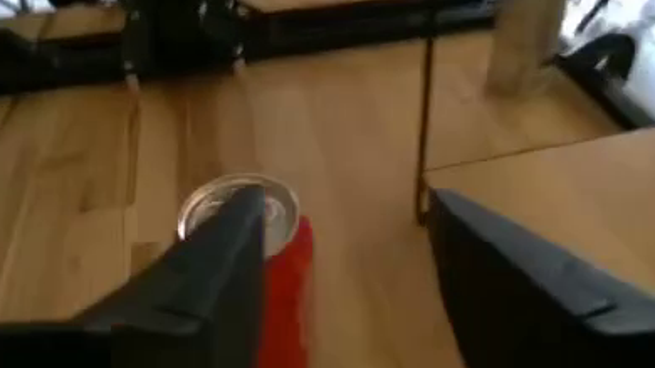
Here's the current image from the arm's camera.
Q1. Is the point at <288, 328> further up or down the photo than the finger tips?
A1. Down

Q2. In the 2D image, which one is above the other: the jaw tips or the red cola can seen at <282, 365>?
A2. The jaw tips

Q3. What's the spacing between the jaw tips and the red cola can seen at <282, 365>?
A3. Around 17.2 centimeters

